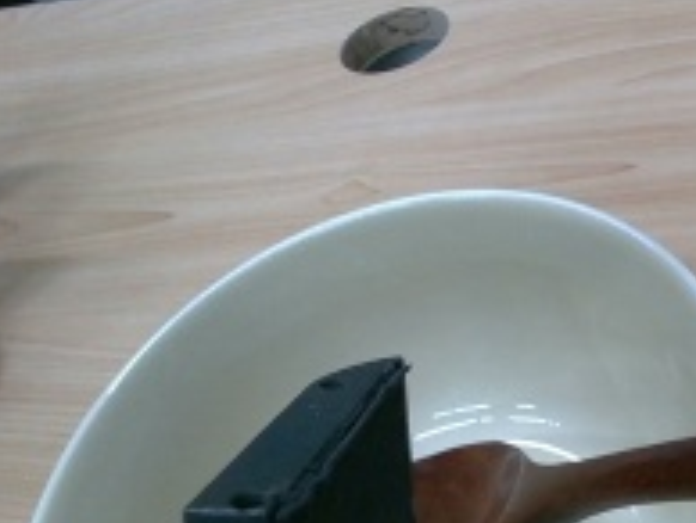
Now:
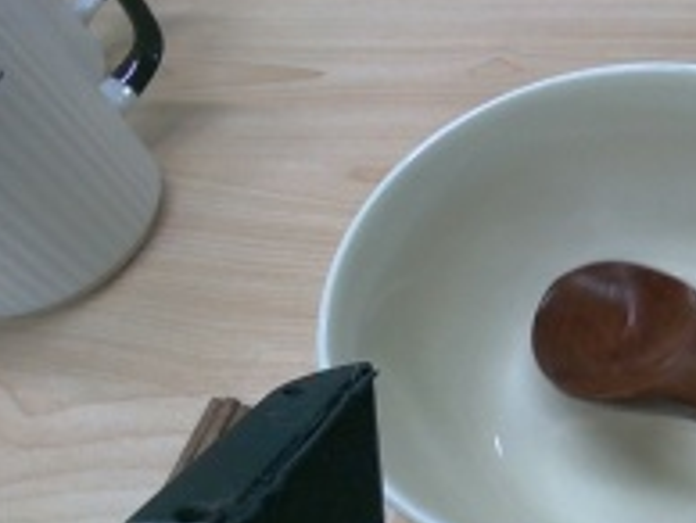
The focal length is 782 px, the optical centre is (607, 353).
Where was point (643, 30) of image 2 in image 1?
[505, 137]
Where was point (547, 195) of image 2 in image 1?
[349, 347]
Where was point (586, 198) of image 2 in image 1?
[397, 346]
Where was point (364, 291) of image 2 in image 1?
[99, 500]
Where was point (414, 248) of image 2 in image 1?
[179, 433]
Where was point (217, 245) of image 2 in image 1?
[43, 418]
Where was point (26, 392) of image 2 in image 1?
out of view
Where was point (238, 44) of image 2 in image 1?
[90, 191]
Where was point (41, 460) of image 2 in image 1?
out of view
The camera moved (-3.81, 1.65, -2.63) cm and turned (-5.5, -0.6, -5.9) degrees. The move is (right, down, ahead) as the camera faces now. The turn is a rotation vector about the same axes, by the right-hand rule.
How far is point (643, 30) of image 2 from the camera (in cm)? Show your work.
Match in image 1: (505, 137)
Lens distortion: small
With the camera's turn undone = (505, 137) rotated by (5.5, 0.6, 5.9) degrees = (538, 45)
Shift in x = 538 - 643 = -105 px
Pixels from centre = 538 - 607 = -69 px
Depth = (focal length × move right - pixels from centre × move ahead) / shift = (782 × (-3.81) - (-69) × (-2.63)) / (-105) = (-2979.42 - 181.47) / (-105) = -3160.89 / (-105) = 30.1 cm
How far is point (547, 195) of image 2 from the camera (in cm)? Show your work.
Match in image 1: (349, 347)
Lens distortion: small
With the camera's turn undone = (349, 347) rotated by (5.5, 0.6, 5.9) degrees = (362, 246)
Shift in x = 362 - 547 = -185 px
Pixels from centre = 362 - 607 = -245 px
Depth = (focal length × move right - pixels from centre × move ahead) / shift = (782 × (-3.81) - (-245) × (-2.63)) / (-185) = (-2979.42 - 644.35) / (-185) = -3623.77 / (-185) = 19.6 cm
